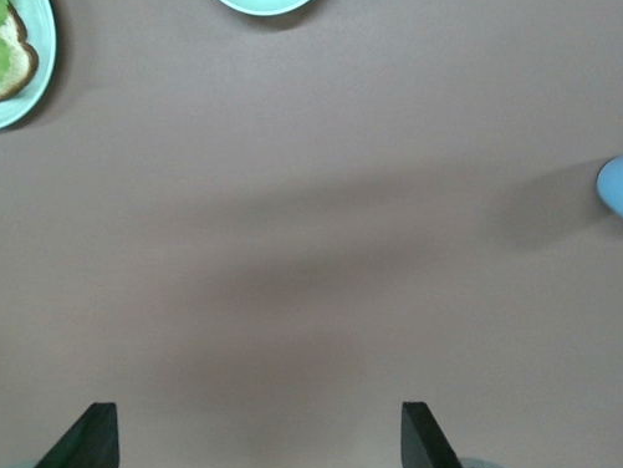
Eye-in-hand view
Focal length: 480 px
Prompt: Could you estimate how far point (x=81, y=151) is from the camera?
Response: 50.0 centimeters

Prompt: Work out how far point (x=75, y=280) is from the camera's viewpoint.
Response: 54.0 centimeters

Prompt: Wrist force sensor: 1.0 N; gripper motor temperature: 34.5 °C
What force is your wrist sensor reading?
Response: 1.0 N

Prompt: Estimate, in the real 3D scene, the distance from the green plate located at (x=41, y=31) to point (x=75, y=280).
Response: 26.6 centimeters

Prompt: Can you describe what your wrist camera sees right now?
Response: I'm looking down at a plain greyish-brown surface with soft shadows across it. A pale teal plate with a slice of bread topped with something green is in the top left corner, with the edge of another pale teal item at the top and part of a blue object on the right. My two dark gripper fingers show at the bottom.

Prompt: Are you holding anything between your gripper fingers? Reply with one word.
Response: No

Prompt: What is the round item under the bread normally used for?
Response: Serving food

